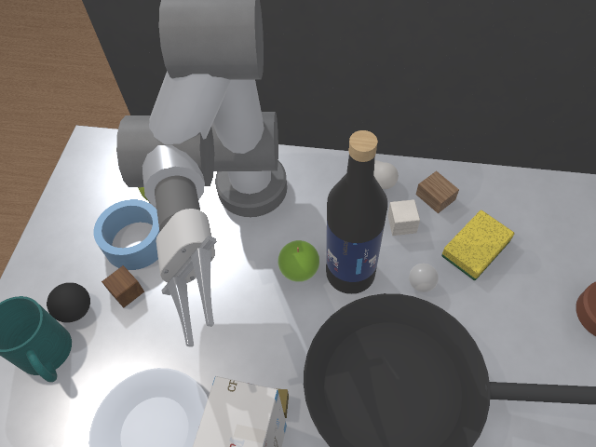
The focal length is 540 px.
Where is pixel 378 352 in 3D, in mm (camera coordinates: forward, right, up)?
(753, 113, -181)

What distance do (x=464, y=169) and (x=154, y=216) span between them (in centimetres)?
52.3

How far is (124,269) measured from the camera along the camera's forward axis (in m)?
0.802

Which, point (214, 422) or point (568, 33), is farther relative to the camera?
point (568, 33)

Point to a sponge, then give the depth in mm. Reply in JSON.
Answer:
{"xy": [478, 244], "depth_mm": 815}

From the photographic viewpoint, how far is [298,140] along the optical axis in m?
1.243

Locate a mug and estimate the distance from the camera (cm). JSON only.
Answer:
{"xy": [19, 328], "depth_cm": 76.8}

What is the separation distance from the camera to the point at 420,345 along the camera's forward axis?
75.6 centimetres

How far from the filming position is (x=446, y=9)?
90.5cm

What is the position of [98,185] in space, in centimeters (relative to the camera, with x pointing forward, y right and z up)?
(93.4, -33.9, 6.4)

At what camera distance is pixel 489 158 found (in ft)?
3.930

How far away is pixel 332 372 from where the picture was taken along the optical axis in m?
0.740

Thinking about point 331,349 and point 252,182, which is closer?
point 331,349

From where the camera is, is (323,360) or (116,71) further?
(116,71)

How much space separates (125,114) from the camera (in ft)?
6.764

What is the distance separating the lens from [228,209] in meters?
0.886

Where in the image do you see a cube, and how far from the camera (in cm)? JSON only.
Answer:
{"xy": [123, 286], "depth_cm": 78.7}

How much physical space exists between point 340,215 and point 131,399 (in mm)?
373

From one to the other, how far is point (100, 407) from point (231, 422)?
0.829 ft

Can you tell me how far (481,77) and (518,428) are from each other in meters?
0.635
